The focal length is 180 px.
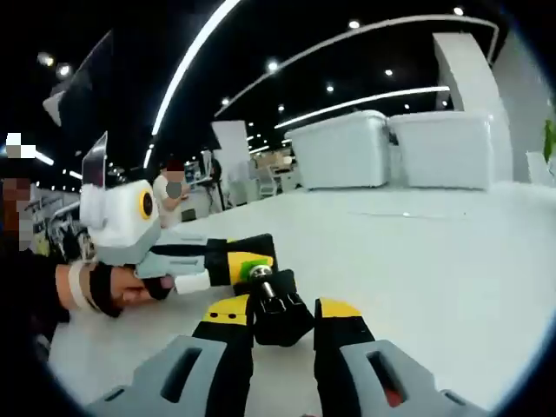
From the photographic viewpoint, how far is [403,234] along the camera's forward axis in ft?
0.747

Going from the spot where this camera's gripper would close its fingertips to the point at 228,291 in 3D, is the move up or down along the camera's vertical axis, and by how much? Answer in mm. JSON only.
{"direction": "down", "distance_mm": 31}

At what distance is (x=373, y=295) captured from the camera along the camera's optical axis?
0.436 ft

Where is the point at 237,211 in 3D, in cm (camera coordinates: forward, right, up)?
(62.0, -16.8, -0.8)

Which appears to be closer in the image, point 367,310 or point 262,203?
point 367,310

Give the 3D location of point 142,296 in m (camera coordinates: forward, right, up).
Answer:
(0.118, -0.137, -0.083)

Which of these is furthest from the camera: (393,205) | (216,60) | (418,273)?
(216,60)

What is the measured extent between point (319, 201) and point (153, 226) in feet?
1.542

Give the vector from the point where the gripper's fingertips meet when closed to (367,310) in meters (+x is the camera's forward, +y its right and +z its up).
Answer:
(-0.010, 0.053, -0.025)

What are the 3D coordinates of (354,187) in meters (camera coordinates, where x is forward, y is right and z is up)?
(0.726, 0.289, 0.093)

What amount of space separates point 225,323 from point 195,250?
0.377 ft

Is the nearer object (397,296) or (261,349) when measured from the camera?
(261,349)

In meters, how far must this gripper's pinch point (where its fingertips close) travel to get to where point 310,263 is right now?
0.085

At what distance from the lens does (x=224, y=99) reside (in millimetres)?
3420

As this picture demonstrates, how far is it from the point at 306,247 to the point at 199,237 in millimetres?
146

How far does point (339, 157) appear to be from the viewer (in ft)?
2.183

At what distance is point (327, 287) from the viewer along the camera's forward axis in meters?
0.160

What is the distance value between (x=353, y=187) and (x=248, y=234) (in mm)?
532

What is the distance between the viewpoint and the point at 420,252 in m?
0.174

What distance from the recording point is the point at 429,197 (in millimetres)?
379

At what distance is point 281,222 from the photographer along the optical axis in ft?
1.307

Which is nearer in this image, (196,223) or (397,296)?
(397,296)

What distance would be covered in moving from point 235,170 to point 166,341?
412.3cm

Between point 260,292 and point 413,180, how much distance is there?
0.616 metres

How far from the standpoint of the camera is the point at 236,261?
0.156m

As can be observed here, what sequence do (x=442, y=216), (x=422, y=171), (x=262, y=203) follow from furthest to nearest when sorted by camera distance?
(x=262, y=203) > (x=422, y=171) > (x=442, y=216)

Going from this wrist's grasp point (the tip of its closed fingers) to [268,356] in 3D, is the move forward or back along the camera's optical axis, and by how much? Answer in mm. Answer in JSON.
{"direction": "back", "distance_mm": 37}
